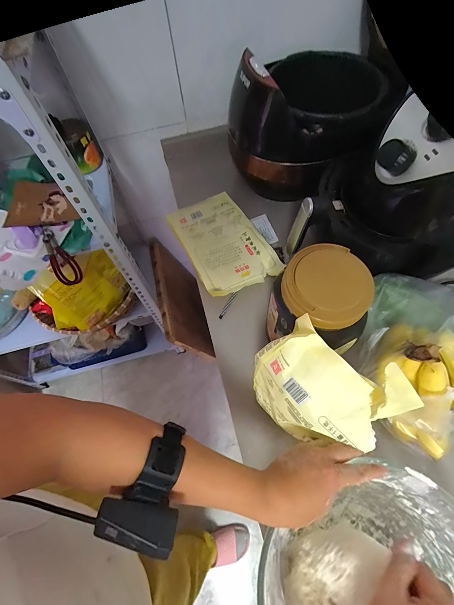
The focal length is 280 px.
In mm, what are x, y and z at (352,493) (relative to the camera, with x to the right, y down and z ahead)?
(186, 284, 420)

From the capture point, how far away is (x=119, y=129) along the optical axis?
2.434 ft

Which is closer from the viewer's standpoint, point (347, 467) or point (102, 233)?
point (347, 467)

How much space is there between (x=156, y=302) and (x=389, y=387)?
73.8 cm

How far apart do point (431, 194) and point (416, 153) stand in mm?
79

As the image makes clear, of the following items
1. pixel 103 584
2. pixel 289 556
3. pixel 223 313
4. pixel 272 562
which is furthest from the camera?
pixel 223 313

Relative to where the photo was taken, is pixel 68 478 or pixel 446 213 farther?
pixel 446 213

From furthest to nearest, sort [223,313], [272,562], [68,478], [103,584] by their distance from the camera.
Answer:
[223,313] → [272,562] → [103,584] → [68,478]

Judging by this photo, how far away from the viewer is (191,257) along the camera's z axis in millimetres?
602

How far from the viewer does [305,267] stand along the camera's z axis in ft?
1.172

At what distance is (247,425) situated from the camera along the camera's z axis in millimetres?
497

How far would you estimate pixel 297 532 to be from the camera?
0.404 m

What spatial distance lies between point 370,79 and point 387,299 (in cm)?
52.2

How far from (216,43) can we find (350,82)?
0.315m

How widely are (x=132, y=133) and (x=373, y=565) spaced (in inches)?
39.71

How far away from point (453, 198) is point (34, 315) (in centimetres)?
106.0

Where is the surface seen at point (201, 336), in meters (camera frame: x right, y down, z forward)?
(-0.095, 0.125, 1.046)

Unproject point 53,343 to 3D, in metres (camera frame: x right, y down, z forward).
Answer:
(-0.692, 0.165, 1.121)

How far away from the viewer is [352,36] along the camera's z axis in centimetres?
74.5

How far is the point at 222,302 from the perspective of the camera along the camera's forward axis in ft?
1.877

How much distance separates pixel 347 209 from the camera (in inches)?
20.15

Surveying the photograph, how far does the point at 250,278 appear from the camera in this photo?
57.7cm
